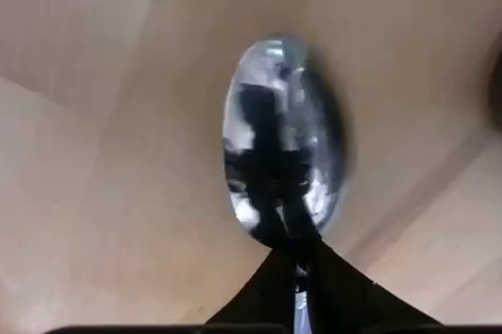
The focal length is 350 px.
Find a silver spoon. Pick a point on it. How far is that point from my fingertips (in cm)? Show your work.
Where the fingertips would meet: at (304, 252), depth ~ 10.9 cm
Silver spoon: at (284, 137), depth ~ 8.5 cm
Ahead = object depth - fingertip depth = 8.5 - 10.9 = -2.4 cm
Right of the fingertips ~ -0.7 cm
Down from the fingertips ~ -3.2 cm
Total distance = sqrt(ahead**2 + right**2 + down**2) = sqrt((-2.4)**2 + (-0.7)**2 + (-3.2)**2) = 4.1 cm
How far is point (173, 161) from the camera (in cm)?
9.0
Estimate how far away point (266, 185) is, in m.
0.09
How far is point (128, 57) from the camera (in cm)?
7.5
